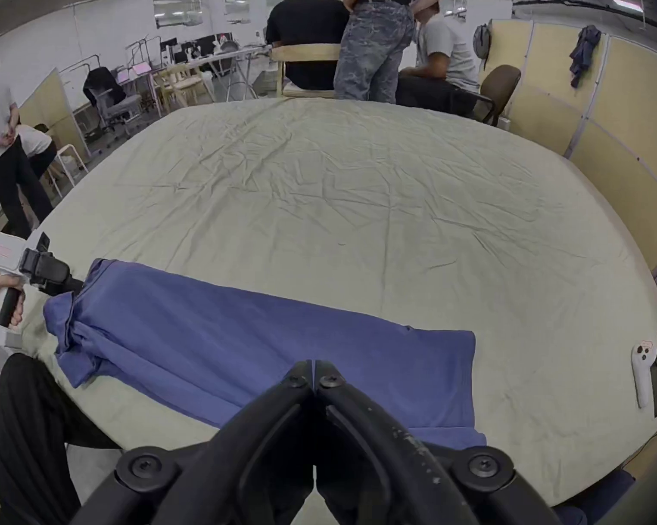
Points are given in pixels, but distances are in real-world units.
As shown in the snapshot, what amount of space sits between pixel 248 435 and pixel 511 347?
1.042ft

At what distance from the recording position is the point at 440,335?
0.248 m

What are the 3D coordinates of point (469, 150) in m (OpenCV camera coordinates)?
(0.404, -0.313, 0.573)

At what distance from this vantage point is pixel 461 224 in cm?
37.3

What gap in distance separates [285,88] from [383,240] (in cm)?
136.7

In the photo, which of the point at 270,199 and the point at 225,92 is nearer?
the point at 270,199

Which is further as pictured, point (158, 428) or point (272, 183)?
point (272, 183)

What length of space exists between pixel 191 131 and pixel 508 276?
0.936 m

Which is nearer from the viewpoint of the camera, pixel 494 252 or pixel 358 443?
pixel 358 443

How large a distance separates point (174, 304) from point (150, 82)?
3812 millimetres

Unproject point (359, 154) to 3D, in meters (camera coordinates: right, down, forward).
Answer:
(0.071, -0.241, 0.512)

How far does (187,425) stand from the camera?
7.32 inches

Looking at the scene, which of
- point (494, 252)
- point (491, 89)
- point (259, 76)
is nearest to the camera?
point (494, 252)

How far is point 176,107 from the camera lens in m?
2.426

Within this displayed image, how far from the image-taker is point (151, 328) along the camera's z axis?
0.752 ft

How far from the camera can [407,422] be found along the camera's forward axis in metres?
0.192

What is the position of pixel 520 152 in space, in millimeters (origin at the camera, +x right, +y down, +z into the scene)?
(682, -381, 633)

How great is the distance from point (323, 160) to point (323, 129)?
18.6 cm

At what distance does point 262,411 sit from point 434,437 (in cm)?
18.4

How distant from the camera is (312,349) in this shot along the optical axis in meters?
0.241

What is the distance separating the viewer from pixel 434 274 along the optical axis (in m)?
0.309

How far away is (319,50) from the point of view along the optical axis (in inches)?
34.87

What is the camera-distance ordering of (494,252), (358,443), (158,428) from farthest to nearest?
(494,252)
(158,428)
(358,443)
